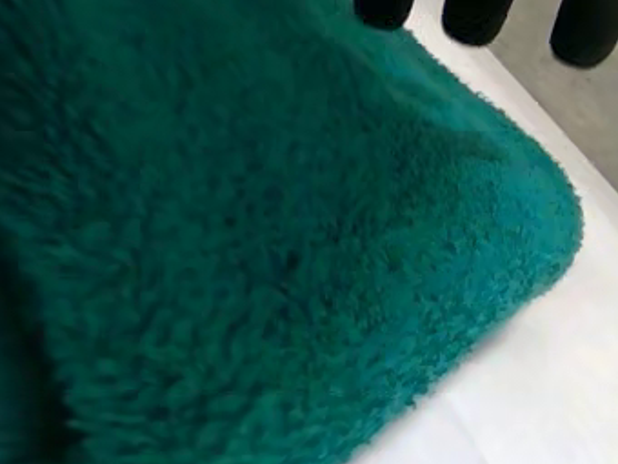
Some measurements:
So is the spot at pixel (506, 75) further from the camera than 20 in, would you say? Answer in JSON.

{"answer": true}

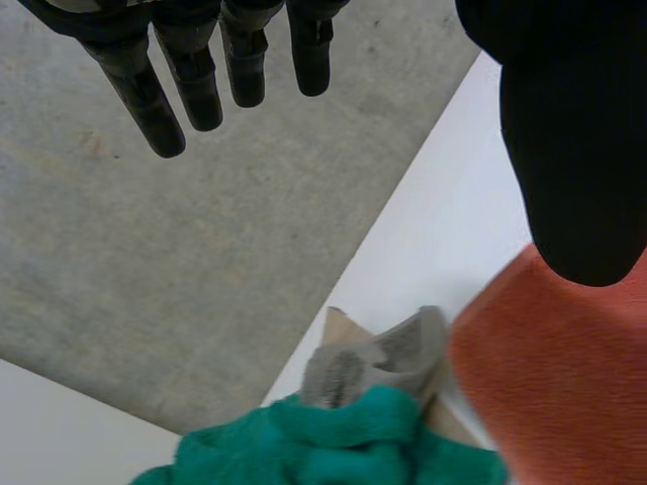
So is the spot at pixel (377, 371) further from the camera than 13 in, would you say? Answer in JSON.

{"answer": false}

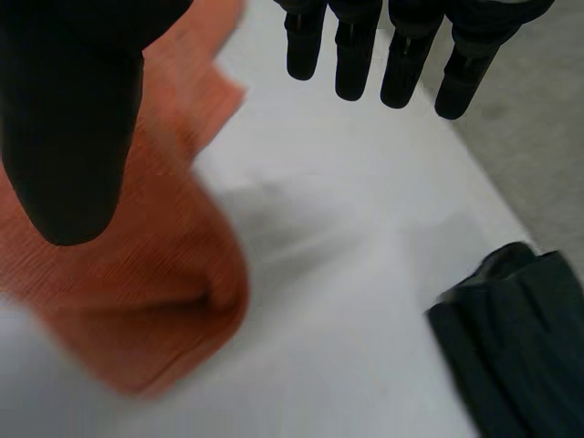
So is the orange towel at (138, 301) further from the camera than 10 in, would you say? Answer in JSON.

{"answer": false}

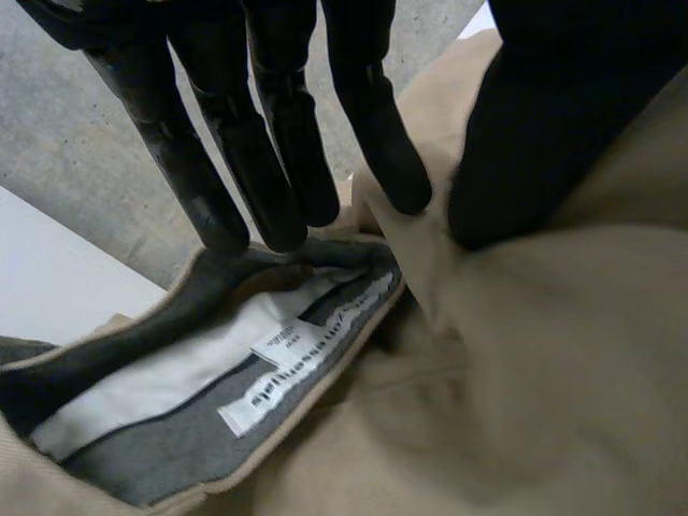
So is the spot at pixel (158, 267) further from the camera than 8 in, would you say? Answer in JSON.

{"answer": true}

